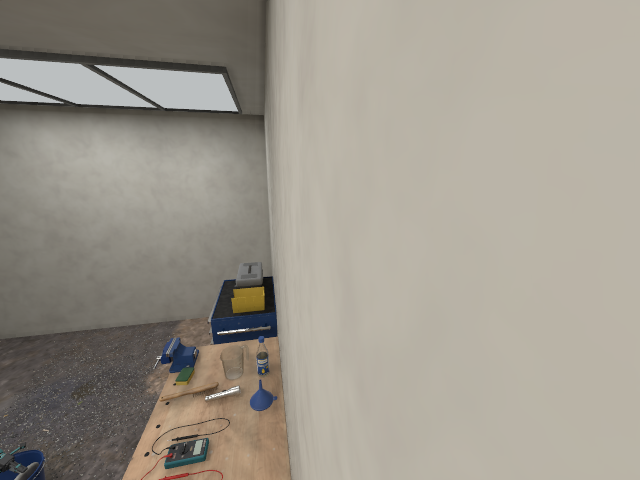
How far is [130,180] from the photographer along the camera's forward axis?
295.3cm

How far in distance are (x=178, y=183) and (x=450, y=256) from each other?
138.48 inches

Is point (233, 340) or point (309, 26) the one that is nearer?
point (309, 26)

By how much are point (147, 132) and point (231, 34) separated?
7.383ft

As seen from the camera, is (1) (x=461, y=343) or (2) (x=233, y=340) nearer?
(1) (x=461, y=343)

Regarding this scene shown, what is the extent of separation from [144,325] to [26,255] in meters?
1.472

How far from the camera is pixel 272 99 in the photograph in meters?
0.906

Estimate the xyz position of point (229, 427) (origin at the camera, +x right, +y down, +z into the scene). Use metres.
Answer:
(-0.406, 0.841, 1.158)

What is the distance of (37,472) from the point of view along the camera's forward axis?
5.058 ft

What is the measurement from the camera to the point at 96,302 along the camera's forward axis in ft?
10.582

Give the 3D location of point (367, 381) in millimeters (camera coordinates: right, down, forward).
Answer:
(24, 72, 131)

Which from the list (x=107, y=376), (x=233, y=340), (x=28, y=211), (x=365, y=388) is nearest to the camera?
(x=365, y=388)

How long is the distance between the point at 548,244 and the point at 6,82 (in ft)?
10.013

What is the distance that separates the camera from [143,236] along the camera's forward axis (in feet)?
10.293

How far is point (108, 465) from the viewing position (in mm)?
1798

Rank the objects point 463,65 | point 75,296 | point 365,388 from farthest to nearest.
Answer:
1. point 75,296
2. point 365,388
3. point 463,65

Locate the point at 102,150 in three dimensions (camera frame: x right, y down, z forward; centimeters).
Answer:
(-237.7, -97.8, 282.2)

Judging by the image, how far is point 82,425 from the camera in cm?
207.5

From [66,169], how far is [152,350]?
2.192m

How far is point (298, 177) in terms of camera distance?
0.347m

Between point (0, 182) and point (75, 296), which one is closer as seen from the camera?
point (0, 182)

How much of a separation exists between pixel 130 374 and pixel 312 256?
327.2 centimetres

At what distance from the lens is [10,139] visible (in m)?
2.635
